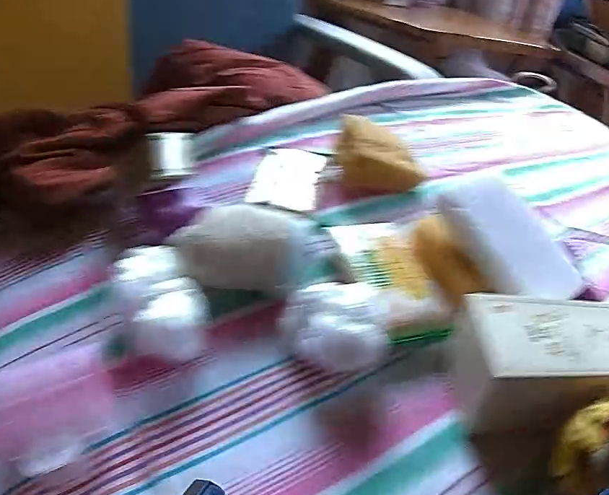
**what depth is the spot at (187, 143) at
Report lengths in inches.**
11.9 inches

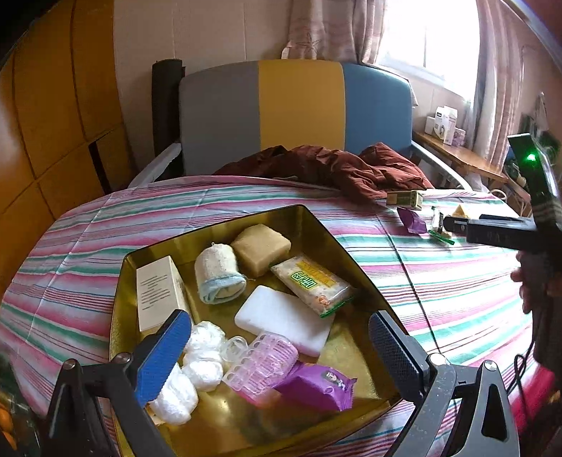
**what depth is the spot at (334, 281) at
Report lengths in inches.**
9.1 inches

